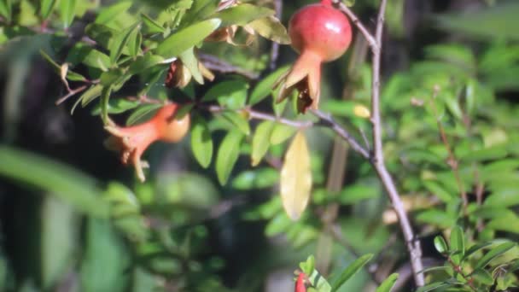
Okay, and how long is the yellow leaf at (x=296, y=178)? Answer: 48 millimeters
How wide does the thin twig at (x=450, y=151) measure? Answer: 2 millimeters
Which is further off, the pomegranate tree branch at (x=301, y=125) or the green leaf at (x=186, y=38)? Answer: the pomegranate tree branch
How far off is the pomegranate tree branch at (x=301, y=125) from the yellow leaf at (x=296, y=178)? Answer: 30 millimeters
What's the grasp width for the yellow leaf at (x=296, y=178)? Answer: 16 millimeters
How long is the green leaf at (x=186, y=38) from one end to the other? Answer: 31 millimeters
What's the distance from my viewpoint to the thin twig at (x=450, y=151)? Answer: 596 millimeters
